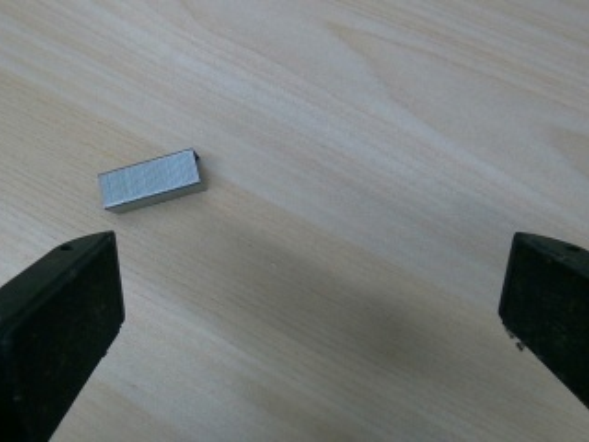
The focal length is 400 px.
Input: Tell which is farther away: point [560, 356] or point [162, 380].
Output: point [162, 380]
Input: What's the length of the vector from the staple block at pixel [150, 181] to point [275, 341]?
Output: around 6.7 cm
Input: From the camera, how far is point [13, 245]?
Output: around 13.8 cm
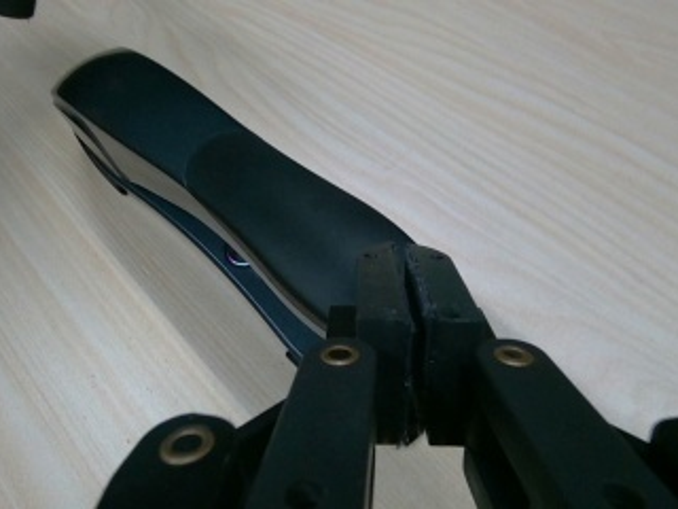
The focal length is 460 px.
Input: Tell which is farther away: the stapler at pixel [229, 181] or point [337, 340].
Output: the stapler at pixel [229, 181]
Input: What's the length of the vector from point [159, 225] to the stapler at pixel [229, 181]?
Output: around 9.4 cm
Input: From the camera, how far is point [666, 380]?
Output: around 17.9 cm
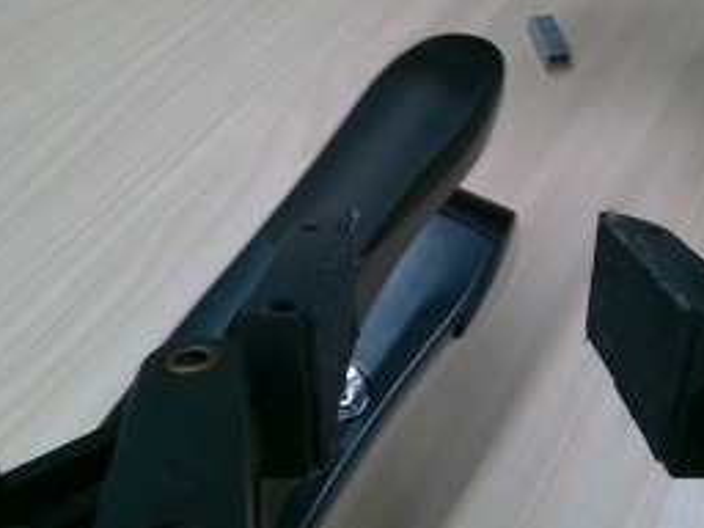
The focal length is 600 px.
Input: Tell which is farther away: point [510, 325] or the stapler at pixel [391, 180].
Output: point [510, 325]
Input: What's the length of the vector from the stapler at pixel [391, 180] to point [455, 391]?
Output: around 9.6 cm
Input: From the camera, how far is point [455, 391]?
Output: around 21.1 cm
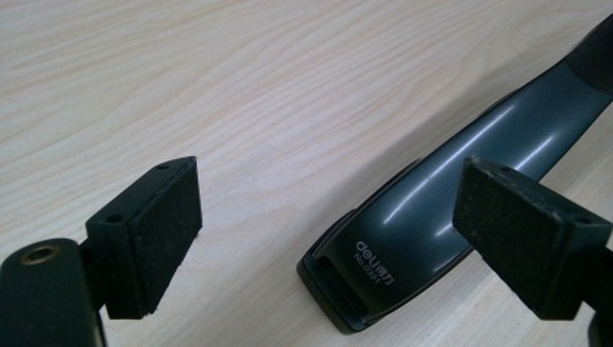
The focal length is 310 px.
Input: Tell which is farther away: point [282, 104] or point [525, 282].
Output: point [282, 104]
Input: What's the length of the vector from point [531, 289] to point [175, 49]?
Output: around 24.6 cm
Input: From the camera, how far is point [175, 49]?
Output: around 23.0 cm
